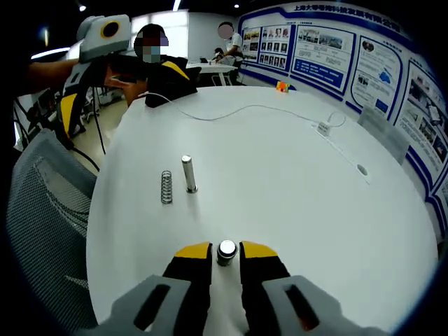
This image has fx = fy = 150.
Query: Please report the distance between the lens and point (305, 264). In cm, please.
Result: About 13.4 centimetres
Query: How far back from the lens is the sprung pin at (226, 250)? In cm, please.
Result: About 11.2 centimetres
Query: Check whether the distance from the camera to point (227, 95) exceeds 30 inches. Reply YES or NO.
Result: NO
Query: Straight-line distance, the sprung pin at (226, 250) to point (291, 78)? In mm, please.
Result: About 3028 millimetres
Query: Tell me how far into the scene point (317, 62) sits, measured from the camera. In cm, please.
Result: About 148.8 centimetres
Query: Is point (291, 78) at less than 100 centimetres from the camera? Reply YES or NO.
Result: NO
